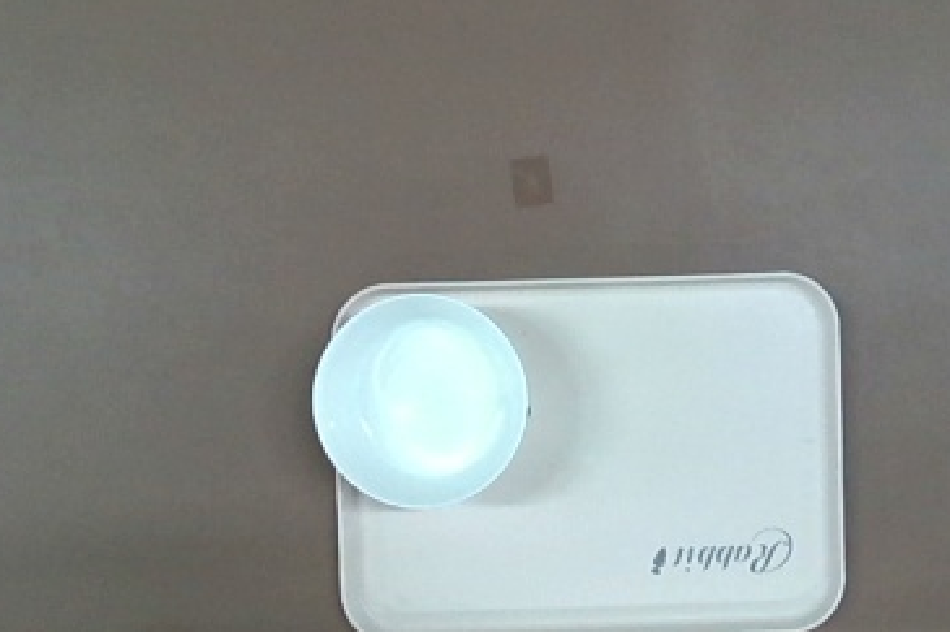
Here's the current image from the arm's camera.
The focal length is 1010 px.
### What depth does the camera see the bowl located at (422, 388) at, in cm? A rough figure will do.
60 centimeters

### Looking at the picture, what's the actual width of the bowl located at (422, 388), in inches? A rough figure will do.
5 inches

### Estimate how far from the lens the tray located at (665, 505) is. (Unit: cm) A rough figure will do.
61 centimeters

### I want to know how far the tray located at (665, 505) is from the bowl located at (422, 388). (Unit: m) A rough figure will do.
0.16 meters

